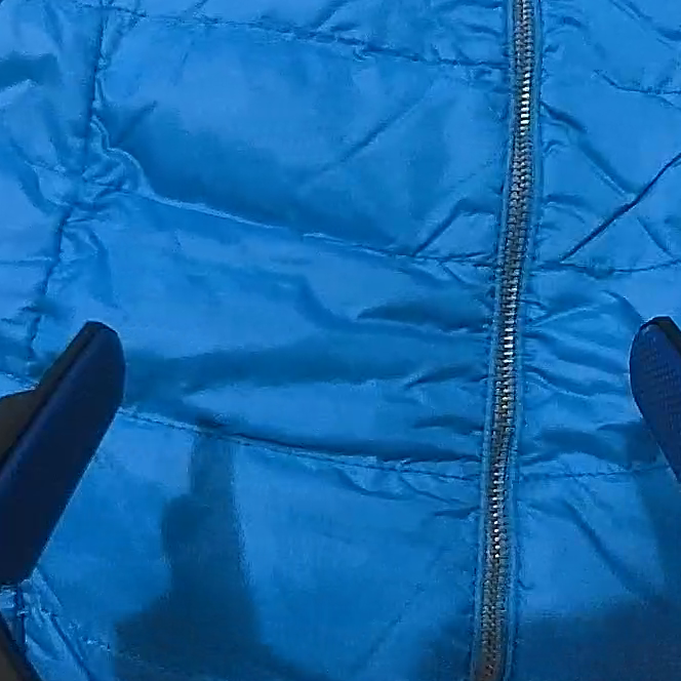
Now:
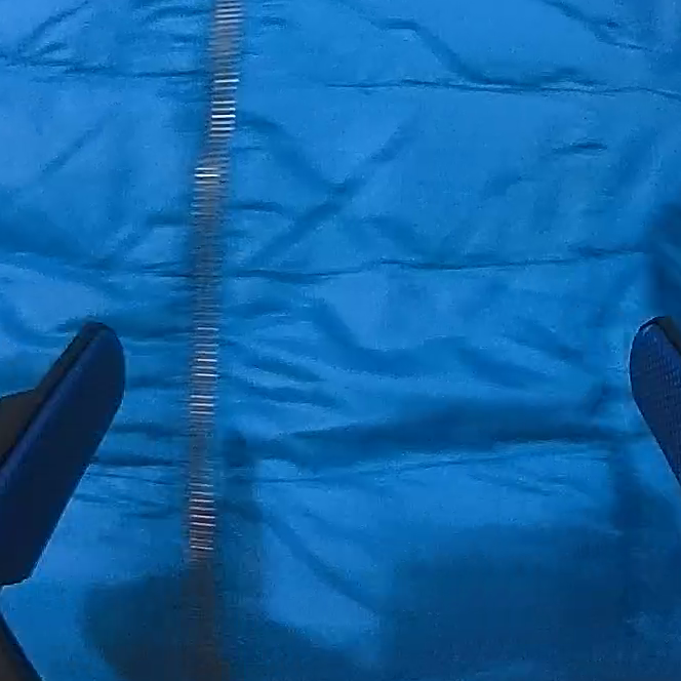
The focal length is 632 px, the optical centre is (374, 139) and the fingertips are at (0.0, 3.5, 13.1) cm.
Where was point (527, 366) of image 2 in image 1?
out of view
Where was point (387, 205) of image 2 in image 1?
[674, 207]
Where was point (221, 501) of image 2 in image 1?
[521, 497]
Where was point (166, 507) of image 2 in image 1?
[468, 504]
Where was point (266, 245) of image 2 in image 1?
[574, 239]
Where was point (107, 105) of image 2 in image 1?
[408, 88]
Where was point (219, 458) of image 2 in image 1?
[525, 453]
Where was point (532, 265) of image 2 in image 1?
out of view
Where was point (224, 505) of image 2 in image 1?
[524, 501]
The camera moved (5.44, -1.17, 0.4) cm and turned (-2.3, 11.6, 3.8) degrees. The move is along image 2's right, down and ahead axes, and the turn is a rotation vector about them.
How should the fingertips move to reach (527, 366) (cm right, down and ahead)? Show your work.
Match in image 1: out of view, so can't triangulate
Depth ≈ 17.6 cm
Right of the camera ≈ 4.6 cm
Down from the camera ≈ 6.8 cm
Offset = (right, down, depth) − fingertips = (4.6, 6.8, 17.6) − (0.0, 3.5, 13.1) = (4.6, 3.3, 4.5) cm
Is that point where the fingertips would close? no
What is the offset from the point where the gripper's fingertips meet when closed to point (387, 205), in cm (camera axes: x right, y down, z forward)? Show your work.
Match in image 1: (674, 207)
Lens distortion: too large to triangulate
Depth ≈ 19.4 cm
Right of the camera = (x − centre x) × depth / focal length = (387 − 374) × 19.4 / 632 = 0.4 cm
Down from the camera = (y − centre y) × depth / focal length = (205 − 139) × 19.4 / 632 = 2.0 cm
Offset = (right, down, depth) − fingertips = (0.4, 2.0, 19.4) − (0.0, 3.5, 13.1) = (0.4, -1.5, 6.3) cm
Is that point where the fingertips would close? no
